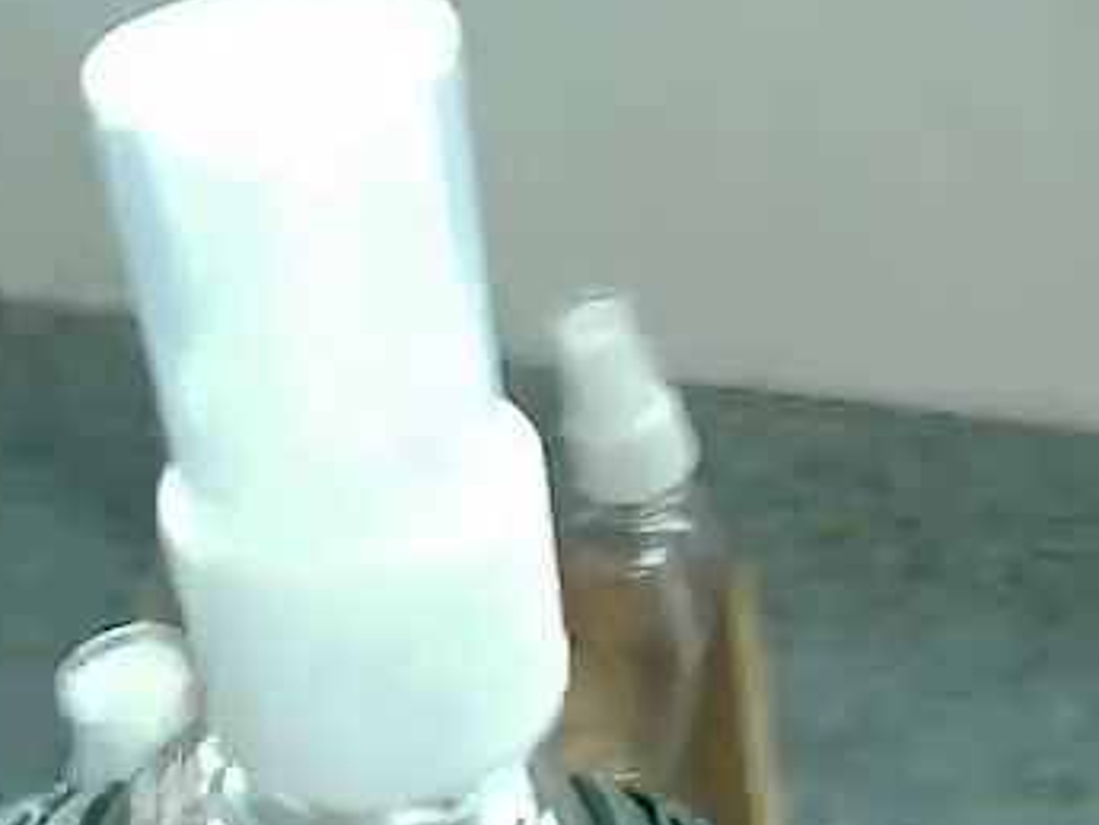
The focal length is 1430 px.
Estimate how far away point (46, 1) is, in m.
0.442
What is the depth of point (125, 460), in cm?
46.1
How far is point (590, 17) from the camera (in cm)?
41.1
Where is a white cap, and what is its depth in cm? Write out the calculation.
Position in the image: (632, 444)
Edge pixels: (577, 302), (650, 499)
Size in pixels = √((650 - 577)² + (499 - 302)²) = 210 px
True size ≈ 4.4 cm
Distance from the camera = focal length × true size / size in pixels = 1430 × 4.4 / 210 = 30.0 cm
